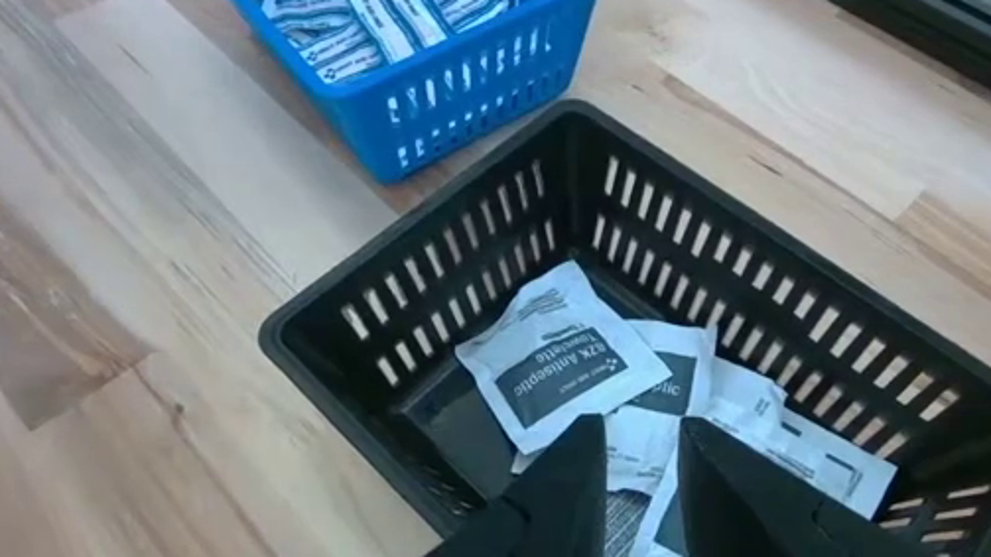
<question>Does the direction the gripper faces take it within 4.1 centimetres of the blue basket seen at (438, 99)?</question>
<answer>no</answer>
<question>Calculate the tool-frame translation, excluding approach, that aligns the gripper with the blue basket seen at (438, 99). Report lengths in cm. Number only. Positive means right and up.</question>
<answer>[-5.8, +5.3]</answer>
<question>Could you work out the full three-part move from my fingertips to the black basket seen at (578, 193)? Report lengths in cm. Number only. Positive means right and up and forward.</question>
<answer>[-1.1, +2.5, +11.1]</answer>
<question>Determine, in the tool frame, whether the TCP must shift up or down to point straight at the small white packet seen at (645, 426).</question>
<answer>down</answer>
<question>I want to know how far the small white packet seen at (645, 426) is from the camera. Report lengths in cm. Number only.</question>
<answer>18.1</answer>
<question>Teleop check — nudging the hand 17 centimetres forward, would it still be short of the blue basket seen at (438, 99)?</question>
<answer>no</answer>
